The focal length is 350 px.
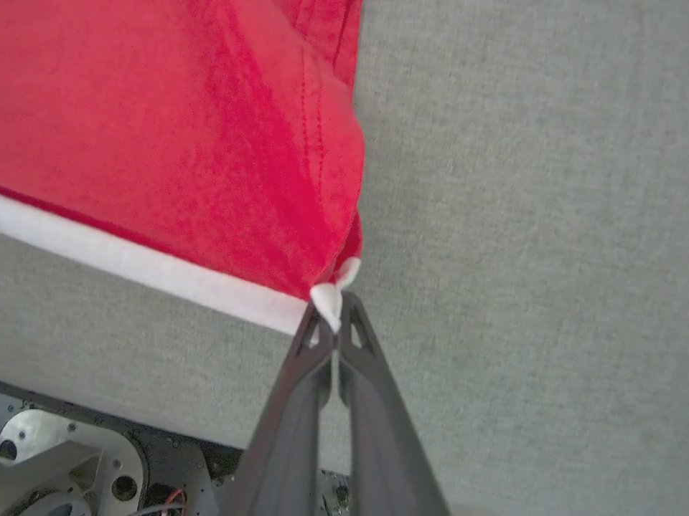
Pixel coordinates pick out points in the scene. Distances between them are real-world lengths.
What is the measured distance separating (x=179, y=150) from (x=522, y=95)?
0.138 metres

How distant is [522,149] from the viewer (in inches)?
5.57

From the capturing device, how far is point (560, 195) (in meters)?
0.142

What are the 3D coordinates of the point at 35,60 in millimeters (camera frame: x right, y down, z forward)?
(-124, -80, 133)

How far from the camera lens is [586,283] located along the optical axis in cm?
14.4

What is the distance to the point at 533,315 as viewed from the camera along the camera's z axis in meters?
0.145

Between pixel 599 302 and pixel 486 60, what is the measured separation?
0.108m

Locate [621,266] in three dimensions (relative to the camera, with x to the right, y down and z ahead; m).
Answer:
(0.111, 0.003, 0.144)

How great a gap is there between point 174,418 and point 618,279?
0.199 m

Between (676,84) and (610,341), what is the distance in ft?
0.363

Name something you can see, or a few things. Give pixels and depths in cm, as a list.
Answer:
- garment (128,122): 13.6 cm

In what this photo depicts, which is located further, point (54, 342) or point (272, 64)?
point (54, 342)

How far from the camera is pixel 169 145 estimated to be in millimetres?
136

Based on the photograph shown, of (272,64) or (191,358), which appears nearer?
(272,64)

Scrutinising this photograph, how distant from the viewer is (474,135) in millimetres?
142

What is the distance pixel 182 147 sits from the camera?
0.136m

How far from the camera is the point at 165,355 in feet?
0.502
